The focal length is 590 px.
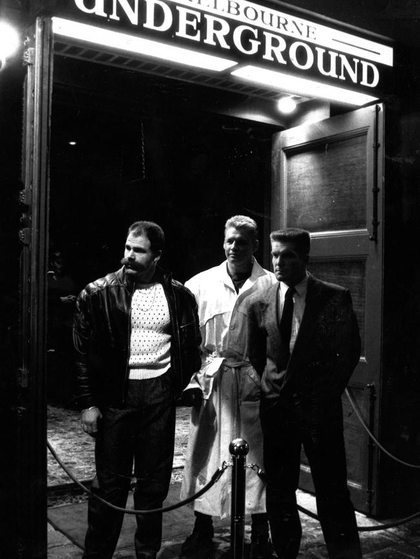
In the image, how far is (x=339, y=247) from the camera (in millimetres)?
5156

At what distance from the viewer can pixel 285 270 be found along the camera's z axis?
3.88 metres

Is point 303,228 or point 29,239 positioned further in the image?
point 303,228

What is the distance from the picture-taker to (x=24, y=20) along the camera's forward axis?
10.4 feet

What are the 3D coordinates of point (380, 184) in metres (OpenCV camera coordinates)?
(1.38, -0.77, 4.76)

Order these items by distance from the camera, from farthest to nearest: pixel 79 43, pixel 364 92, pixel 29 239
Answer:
pixel 364 92
pixel 79 43
pixel 29 239

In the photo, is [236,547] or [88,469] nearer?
[236,547]

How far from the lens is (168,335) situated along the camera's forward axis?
12.8 ft

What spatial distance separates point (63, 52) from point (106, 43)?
493 mm

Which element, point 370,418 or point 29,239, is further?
point 370,418

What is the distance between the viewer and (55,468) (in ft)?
19.2

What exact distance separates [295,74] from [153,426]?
2.57m

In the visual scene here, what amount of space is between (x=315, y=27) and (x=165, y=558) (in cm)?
392

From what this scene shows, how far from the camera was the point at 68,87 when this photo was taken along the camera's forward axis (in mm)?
4777

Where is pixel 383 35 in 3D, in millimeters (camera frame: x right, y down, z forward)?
(1390, -1955, 4742)

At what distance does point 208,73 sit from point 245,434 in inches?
105

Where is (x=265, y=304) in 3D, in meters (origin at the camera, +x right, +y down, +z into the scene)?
(0.38, 0.17, 3.98)

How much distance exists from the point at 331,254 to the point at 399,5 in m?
2.26

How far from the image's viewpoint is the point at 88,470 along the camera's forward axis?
5961 millimetres

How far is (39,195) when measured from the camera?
3.12 metres

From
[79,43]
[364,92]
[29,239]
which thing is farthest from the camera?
[364,92]

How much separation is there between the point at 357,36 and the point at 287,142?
131cm

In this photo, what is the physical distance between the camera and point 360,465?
4.93 meters
